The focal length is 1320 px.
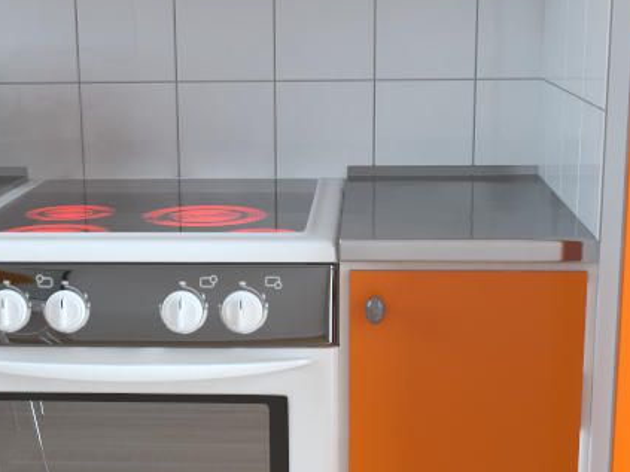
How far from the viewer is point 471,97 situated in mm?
2501

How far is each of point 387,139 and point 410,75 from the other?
0.13 metres

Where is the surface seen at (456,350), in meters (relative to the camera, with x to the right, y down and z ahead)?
(0.20, 0.17, 1.90)

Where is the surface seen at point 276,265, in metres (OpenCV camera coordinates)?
(-0.06, 0.04, 1.89)

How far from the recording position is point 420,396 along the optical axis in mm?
1916

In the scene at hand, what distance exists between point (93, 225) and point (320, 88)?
0.67m

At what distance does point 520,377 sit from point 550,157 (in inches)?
22.7

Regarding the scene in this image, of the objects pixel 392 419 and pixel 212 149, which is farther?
pixel 212 149

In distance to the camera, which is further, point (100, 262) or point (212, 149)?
point (212, 149)

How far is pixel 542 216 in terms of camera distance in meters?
2.05

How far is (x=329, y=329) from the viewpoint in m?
1.90

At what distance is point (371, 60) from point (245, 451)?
2.87ft

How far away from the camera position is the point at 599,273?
1868 millimetres

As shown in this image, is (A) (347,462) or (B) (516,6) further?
(B) (516,6)

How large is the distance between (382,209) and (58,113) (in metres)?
0.75

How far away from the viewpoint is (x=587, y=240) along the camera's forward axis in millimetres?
1866

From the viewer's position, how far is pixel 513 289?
6.17ft

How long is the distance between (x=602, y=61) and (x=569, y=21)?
0.33 metres

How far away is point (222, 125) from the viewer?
2.53 meters

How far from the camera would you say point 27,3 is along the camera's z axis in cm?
250

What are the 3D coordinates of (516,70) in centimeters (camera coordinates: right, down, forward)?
(37, -30, 249)
